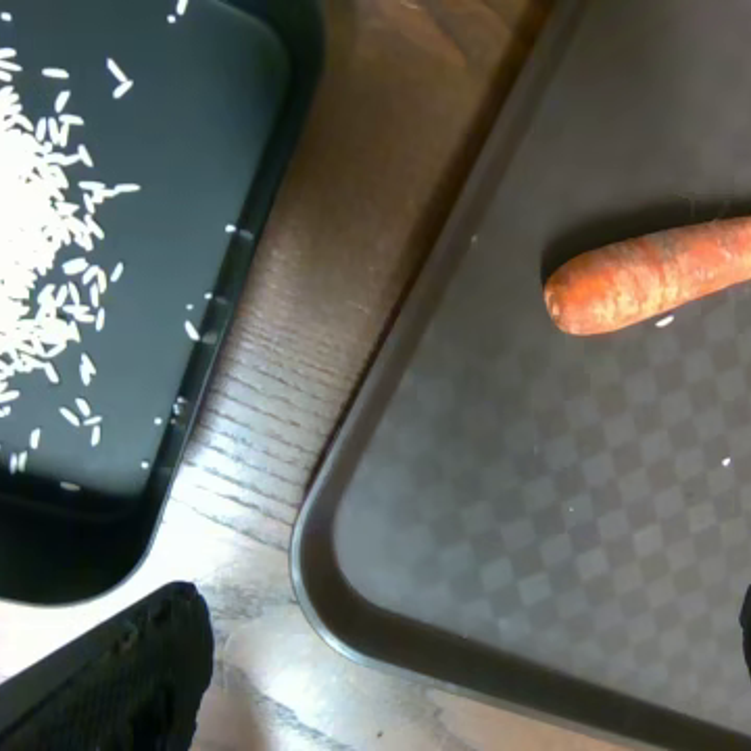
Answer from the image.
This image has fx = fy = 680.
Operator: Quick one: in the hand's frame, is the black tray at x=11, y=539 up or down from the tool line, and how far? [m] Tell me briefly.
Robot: Go 0.064 m down.
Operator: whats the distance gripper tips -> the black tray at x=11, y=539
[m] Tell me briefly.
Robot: roughly 0.181 m
